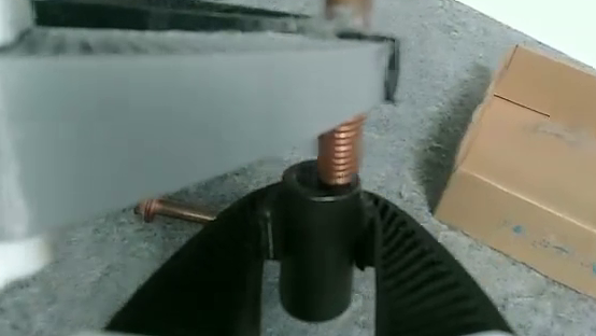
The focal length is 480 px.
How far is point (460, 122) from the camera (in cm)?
39.7
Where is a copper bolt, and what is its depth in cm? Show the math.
Pixel: (149, 209)
Edges: (135, 209), (210, 212)
Size in pixels = √((210 − 135)² + (212 − 209)²) = 75 px
Actual size ≈ 4.2 cm
Distance = focal length × actual size / size in pixels = 480 × 4.2 / 75 = 26.9 cm
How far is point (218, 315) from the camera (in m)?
0.081
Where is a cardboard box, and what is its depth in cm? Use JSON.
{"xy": [561, 137], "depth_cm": 39.3}
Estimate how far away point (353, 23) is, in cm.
10.4
